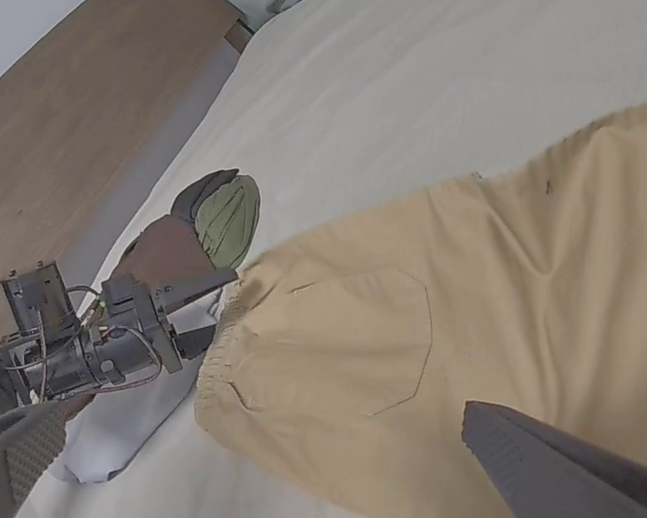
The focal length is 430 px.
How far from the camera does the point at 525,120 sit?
0.354 m

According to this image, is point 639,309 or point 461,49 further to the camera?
point 461,49

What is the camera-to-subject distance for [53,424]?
8.8 centimetres

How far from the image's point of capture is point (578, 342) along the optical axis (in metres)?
0.221

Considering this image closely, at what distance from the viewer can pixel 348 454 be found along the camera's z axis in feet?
0.856

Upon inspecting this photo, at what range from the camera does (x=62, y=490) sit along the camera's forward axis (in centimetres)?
50.0

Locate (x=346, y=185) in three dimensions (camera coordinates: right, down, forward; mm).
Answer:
(27, -83, 490)

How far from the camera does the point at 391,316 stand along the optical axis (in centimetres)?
31.6

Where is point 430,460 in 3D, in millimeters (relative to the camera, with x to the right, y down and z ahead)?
(59, 109, 228)

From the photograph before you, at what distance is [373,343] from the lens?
31.4cm

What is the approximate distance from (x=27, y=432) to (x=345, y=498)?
0.716ft

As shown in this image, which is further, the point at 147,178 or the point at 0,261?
the point at 147,178

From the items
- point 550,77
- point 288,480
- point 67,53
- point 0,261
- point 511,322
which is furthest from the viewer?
point 67,53

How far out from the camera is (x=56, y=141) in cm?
90.6

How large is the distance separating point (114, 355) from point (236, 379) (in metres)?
0.117

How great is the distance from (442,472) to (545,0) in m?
0.486

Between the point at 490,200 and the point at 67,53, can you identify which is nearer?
the point at 490,200

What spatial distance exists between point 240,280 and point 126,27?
42.01 inches

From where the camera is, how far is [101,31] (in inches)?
39.44

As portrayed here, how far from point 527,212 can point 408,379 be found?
127 mm

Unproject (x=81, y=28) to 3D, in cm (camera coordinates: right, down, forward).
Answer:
(-66.1, -62.3, 96.1)

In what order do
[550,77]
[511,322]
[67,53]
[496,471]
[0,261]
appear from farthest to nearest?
[67,53], [0,261], [550,77], [511,322], [496,471]

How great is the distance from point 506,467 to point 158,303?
342 mm
